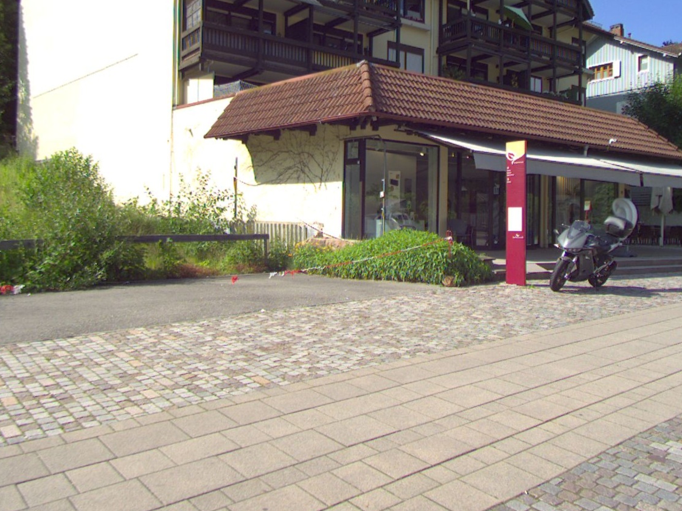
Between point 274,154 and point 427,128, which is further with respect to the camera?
point 274,154

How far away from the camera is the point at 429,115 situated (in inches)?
543

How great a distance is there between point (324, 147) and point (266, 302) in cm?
773

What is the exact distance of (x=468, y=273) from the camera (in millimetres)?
11246

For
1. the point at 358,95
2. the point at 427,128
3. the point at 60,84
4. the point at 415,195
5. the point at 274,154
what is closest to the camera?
the point at 358,95

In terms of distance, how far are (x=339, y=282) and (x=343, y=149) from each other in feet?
15.8

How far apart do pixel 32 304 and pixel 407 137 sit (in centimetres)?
976

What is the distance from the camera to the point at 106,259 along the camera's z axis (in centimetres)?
1131

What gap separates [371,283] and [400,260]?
67 cm

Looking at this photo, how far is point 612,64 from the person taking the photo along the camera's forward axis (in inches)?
1624

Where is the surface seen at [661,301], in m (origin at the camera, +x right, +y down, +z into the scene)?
(4.97, 0.68, 9.71)

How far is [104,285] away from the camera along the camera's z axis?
1100 cm

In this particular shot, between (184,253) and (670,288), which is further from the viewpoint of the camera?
(184,253)

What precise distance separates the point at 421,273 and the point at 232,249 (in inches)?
199

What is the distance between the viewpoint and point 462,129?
15.2 m

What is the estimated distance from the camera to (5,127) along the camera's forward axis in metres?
33.7

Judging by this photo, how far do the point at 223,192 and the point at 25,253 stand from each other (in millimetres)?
8400

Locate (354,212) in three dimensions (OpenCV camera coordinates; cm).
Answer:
(36, -110, 1609)

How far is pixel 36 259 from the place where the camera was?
34.5ft

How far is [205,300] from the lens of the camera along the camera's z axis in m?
8.85

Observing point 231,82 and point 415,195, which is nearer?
point 231,82

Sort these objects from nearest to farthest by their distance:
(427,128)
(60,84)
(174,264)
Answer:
(174,264), (427,128), (60,84)

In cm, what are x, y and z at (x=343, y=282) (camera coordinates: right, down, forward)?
(3, 49, 1131)
